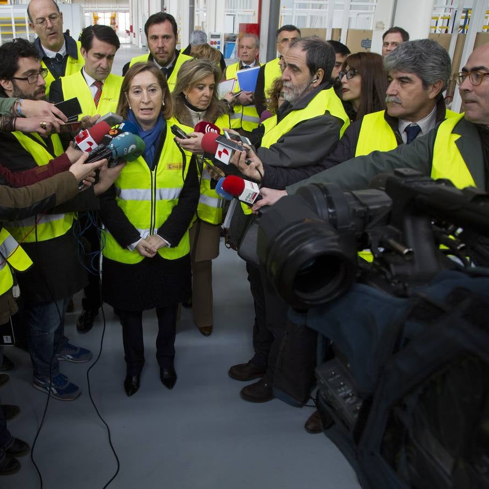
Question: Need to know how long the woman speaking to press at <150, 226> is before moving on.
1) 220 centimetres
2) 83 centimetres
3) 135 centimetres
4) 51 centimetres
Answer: 3

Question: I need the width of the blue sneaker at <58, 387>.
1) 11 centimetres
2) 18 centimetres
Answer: 1

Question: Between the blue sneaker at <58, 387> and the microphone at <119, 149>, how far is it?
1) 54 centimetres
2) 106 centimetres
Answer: 2

